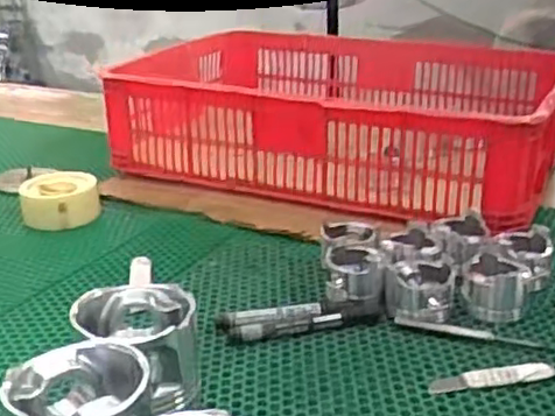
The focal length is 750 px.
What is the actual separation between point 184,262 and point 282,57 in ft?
1.816

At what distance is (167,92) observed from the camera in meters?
1.001

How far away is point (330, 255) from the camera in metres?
0.762

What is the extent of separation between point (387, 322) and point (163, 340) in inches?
9.81

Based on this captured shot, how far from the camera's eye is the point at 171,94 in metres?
0.997

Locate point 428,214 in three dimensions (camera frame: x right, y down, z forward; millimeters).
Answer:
(176, 8, 882)

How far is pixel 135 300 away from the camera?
0.610 m

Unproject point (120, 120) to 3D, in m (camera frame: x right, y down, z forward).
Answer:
(-0.217, -0.121, 1.046)

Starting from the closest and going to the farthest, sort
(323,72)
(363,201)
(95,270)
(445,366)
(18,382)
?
(18,382) → (445,366) → (95,270) → (363,201) → (323,72)

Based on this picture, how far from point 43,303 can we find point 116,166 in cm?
35.4

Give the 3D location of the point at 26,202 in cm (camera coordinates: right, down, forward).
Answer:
(-31.1, -0.7, 93.4)

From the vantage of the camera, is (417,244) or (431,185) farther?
(431,185)

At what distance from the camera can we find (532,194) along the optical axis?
33.12 inches

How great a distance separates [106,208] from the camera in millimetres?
990

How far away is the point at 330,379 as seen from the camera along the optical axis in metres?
0.633

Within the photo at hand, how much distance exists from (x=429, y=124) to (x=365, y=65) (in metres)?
0.398

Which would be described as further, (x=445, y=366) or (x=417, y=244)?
(x=417, y=244)

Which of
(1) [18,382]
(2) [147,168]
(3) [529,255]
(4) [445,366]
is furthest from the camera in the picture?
(2) [147,168]

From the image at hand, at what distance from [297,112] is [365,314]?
11.30 inches

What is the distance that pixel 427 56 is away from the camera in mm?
1184

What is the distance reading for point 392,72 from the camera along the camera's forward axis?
121.9 cm

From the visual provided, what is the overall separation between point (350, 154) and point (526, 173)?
0.667ft

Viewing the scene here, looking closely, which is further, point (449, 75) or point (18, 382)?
point (449, 75)
